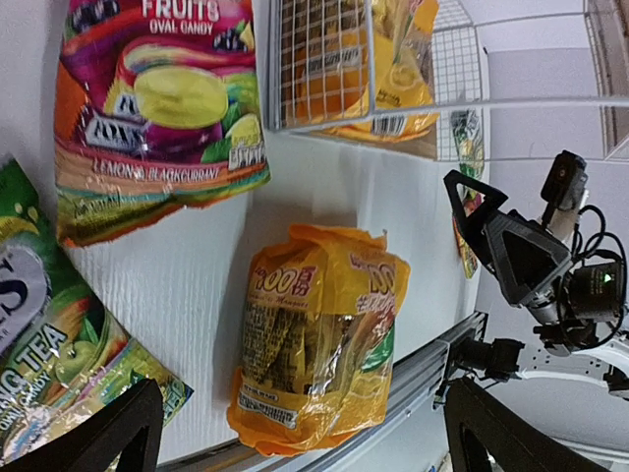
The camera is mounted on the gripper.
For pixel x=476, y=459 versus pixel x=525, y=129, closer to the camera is pixel x=476, y=459.
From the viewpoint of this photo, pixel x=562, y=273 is twenty-one centimetres away.
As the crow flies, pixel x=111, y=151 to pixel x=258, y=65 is thirteen centimetres.
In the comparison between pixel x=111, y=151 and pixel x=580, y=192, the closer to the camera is pixel x=111, y=151.
